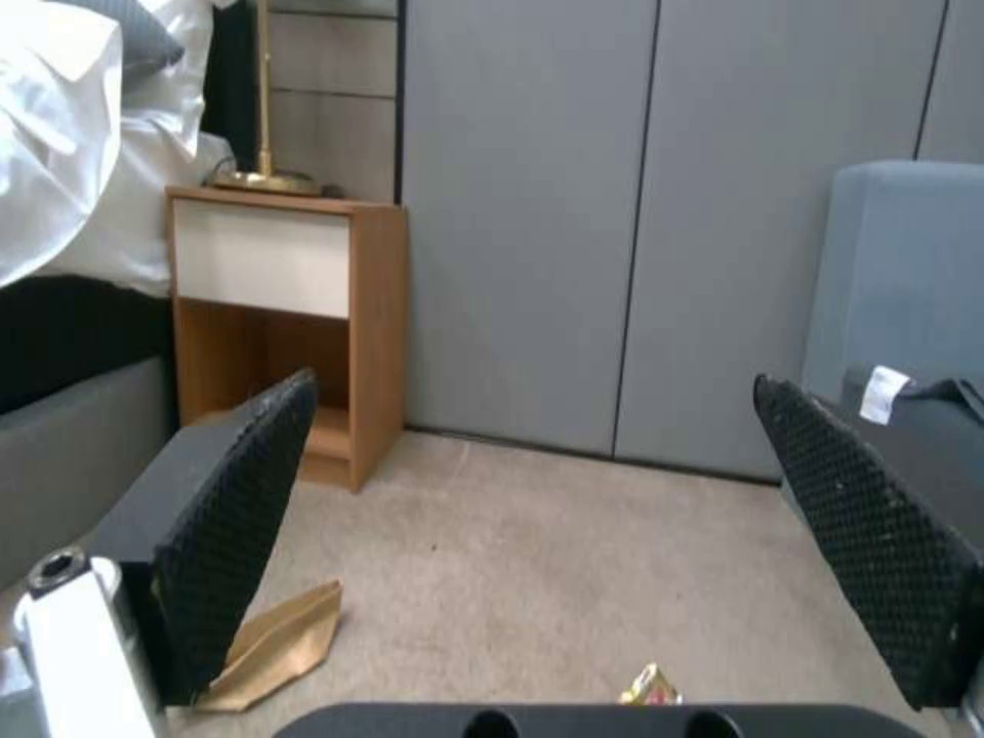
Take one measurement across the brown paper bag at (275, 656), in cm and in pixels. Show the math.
Real size ~ 9.3 cm
Opposite edges: (252, 619), (291, 682)
Size in the image = sqrt((291 - 252)**2 + (682 - 619)**2) = 74 px
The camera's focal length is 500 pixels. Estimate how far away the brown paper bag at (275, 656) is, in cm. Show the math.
Distance = focal length * real size / size in the image = 500 * 9.3 / 74 = 62.8 cm
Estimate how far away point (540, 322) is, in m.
1.26
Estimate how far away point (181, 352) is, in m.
1.04
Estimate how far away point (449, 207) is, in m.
1.24
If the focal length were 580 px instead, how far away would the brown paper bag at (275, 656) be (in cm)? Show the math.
Distance = focal length * real size / size in the image = 580 * 9.3 / 74 = 72.9 cm
